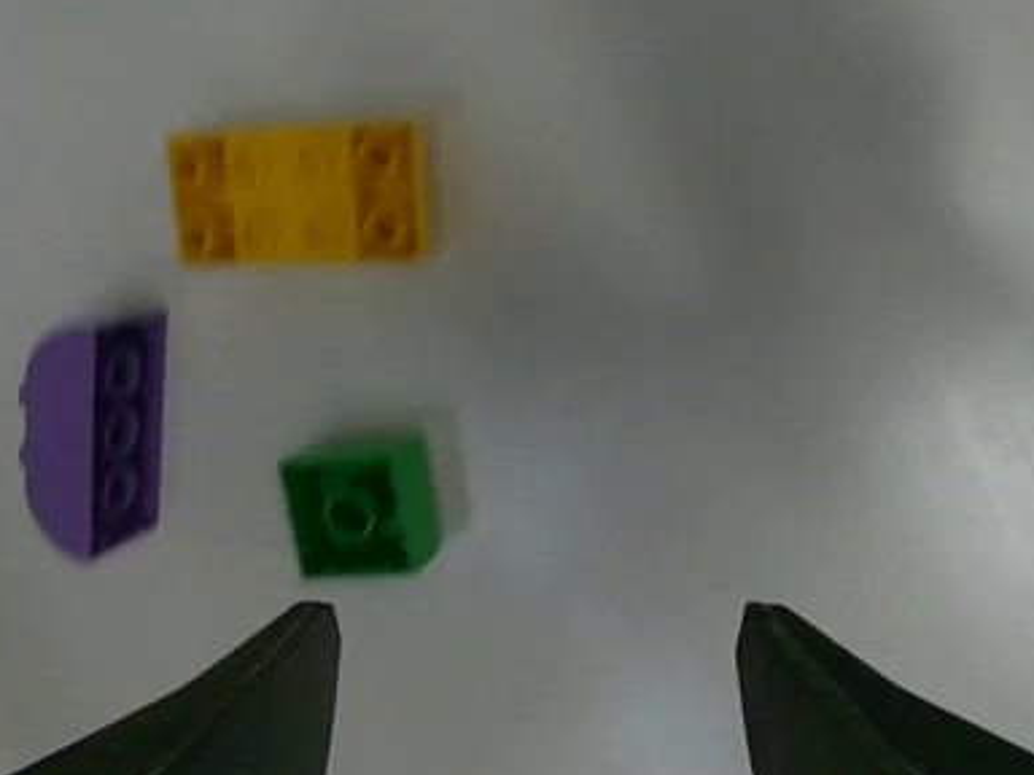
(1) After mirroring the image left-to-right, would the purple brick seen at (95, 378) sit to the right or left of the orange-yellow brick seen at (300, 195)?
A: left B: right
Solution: B
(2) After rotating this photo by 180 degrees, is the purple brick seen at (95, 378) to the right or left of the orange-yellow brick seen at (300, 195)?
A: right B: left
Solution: A
